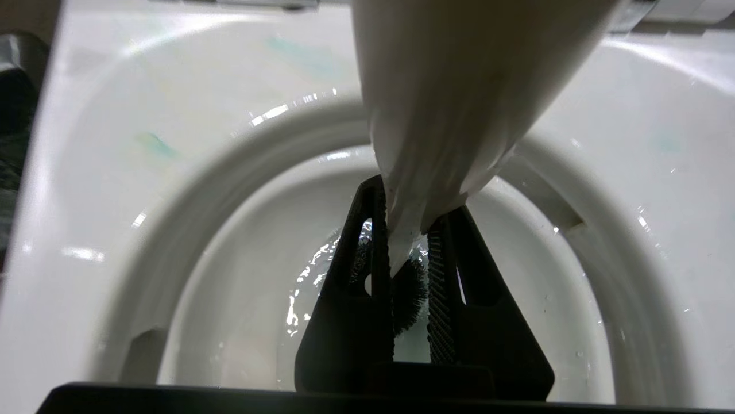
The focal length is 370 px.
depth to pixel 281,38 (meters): 0.21
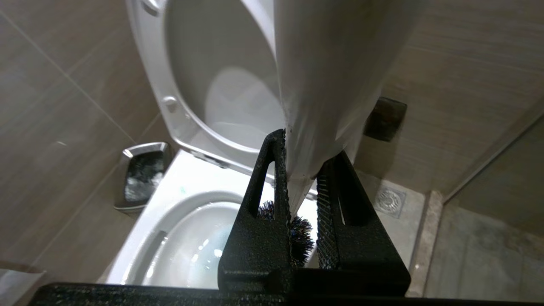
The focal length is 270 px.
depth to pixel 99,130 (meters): 0.82
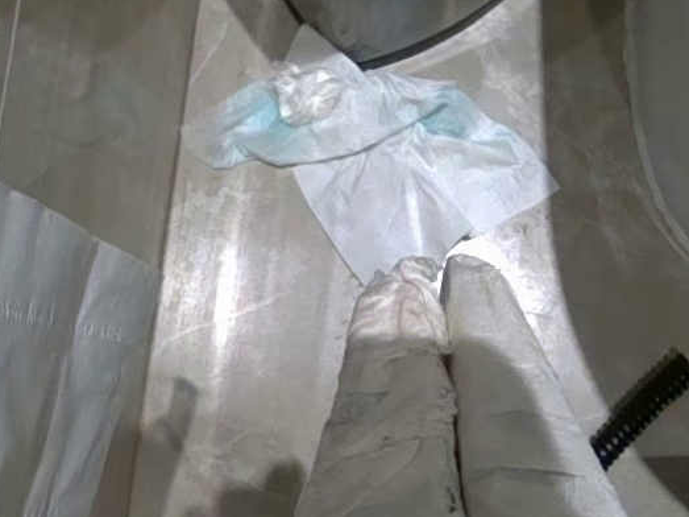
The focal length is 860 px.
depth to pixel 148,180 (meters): 0.61
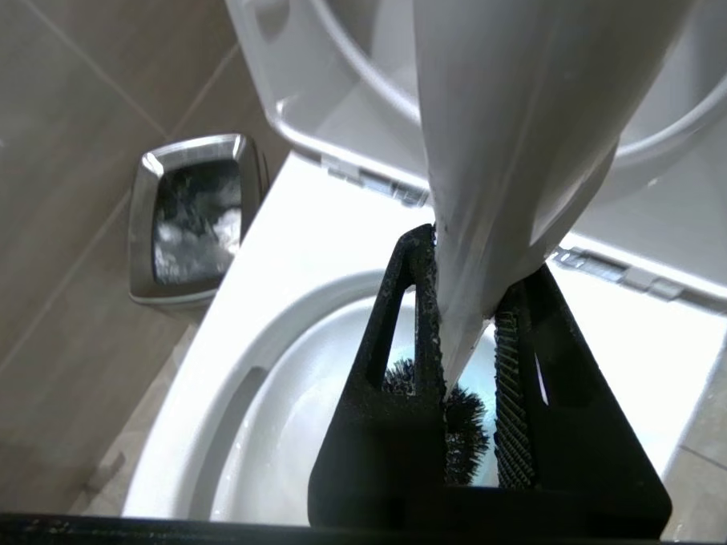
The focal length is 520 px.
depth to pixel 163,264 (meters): 0.68
